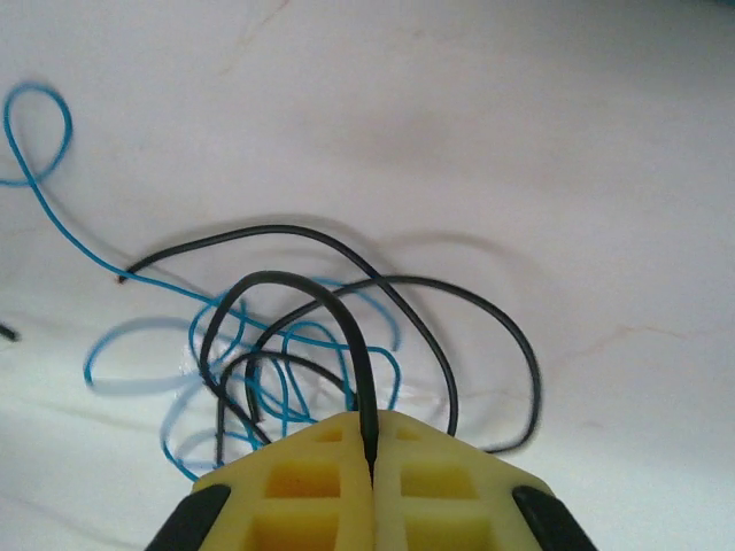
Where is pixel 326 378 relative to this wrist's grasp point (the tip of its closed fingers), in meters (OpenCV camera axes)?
(-0.017, 0.007, 0.085)

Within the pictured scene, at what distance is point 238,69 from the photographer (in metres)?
0.15

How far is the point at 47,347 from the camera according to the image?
0.19 meters

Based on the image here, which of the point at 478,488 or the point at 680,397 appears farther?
the point at 680,397

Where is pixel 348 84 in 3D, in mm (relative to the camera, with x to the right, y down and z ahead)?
(-6, -64, 150)

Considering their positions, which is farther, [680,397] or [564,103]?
[680,397]

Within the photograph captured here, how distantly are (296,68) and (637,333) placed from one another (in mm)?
153

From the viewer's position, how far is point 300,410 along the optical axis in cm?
18.6

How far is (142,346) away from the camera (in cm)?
18.5

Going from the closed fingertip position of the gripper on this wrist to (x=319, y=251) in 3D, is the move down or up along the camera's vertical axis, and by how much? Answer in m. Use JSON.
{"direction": "up", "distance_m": 0.042}

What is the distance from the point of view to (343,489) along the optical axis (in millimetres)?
63

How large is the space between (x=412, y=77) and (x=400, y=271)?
66mm

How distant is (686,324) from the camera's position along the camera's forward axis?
6.37 inches

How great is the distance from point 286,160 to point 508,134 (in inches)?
3.00

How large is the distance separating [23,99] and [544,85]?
182 millimetres

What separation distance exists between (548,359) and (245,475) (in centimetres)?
13.6

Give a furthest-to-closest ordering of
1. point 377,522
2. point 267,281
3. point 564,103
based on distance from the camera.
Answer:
point 267,281 > point 564,103 > point 377,522

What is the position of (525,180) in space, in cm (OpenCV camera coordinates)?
(5.5, -3.2, 15.4)

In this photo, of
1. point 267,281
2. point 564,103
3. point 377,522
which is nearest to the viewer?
point 377,522

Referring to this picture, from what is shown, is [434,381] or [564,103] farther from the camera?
[434,381]

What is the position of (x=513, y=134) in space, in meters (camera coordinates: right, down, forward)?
(0.050, -0.047, 0.150)

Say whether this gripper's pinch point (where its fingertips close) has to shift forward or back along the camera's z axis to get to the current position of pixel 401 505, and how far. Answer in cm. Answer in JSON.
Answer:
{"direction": "back", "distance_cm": 3.4}

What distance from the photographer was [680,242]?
15.4 centimetres

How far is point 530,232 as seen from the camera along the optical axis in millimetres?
158

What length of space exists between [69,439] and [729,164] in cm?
28.1

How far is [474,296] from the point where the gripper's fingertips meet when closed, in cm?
8.5

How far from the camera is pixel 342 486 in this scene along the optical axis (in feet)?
0.21
